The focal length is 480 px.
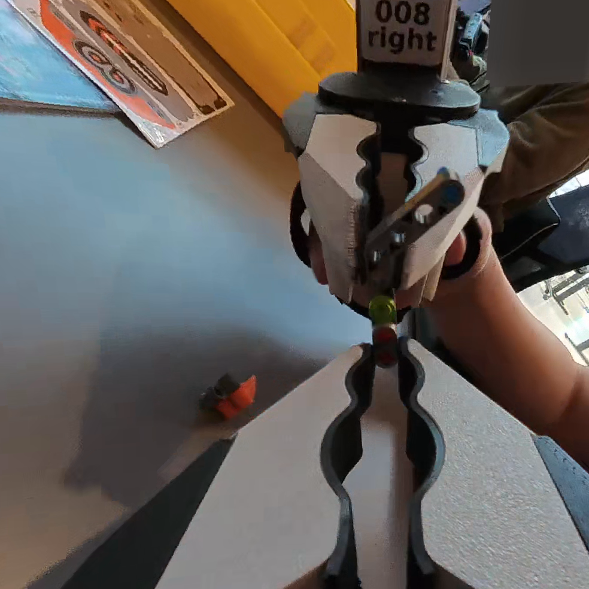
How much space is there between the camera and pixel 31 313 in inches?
7.58

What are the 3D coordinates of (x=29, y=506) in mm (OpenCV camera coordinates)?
(-75, 63, 149)

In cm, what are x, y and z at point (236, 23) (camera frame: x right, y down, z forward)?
(-3.4, -19.8, 43.3)

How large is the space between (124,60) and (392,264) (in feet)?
0.871

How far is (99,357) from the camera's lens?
7.77 inches

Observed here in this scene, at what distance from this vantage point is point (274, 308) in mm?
292

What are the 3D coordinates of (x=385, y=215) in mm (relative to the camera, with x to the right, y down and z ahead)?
(44, -34, 230)

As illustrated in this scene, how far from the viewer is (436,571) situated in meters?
0.061

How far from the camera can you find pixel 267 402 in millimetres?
240

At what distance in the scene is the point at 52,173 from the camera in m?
0.244

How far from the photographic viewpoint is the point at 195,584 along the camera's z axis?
0.216ft

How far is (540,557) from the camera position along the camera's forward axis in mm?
59

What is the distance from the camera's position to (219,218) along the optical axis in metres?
0.310
